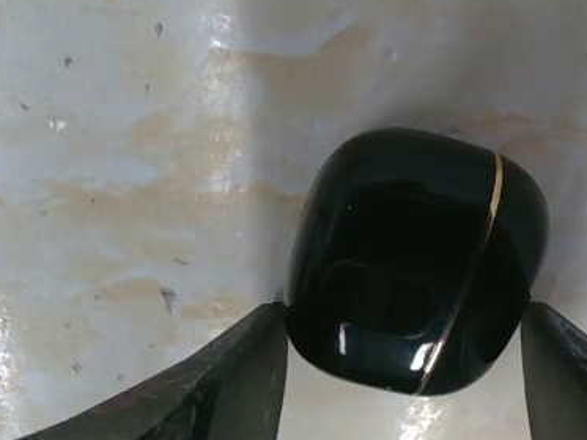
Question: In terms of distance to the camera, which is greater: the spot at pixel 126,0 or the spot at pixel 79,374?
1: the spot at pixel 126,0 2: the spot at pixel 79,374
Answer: 2

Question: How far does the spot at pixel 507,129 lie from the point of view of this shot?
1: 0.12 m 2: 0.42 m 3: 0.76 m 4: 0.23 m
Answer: 1

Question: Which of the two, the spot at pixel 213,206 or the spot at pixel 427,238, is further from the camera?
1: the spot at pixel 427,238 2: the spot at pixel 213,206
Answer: 2

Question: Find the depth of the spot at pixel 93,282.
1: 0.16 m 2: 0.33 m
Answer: 1

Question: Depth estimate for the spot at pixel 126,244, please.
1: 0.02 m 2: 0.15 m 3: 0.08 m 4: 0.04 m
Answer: 2

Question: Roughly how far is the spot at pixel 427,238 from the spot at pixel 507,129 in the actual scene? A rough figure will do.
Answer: 0.03 m

